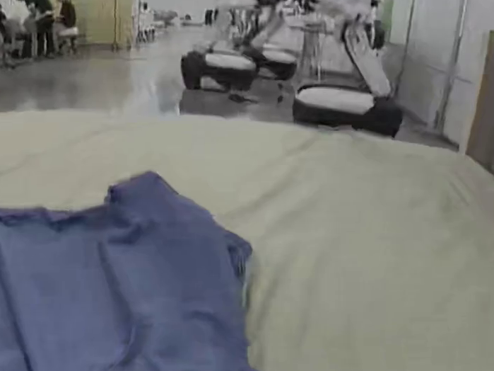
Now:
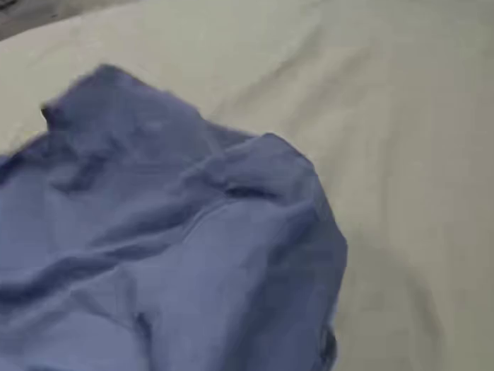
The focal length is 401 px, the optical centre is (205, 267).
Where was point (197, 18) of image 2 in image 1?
[205, 144]
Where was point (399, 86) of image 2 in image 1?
[339, 223]
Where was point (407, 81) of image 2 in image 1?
[345, 220]
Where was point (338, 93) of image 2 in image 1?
[297, 222]
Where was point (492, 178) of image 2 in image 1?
[385, 284]
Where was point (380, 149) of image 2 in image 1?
[317, 261]
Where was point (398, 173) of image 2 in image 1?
[326, 276]
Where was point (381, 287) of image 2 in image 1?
[306, 330]
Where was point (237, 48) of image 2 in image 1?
[233, 176]
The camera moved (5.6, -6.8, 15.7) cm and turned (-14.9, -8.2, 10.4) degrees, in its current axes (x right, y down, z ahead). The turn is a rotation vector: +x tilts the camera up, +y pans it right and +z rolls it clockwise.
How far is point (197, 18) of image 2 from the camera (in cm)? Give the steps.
Same point in image 1: (205, 144)
Lens distortion: too large to triangulate
Depth by eye ~ 57.5 cm
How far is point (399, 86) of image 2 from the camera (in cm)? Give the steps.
Same point in image 1: (339, 223)
Lens distortion: too large to triangulate
Depth by eye ~ 32.9 cm
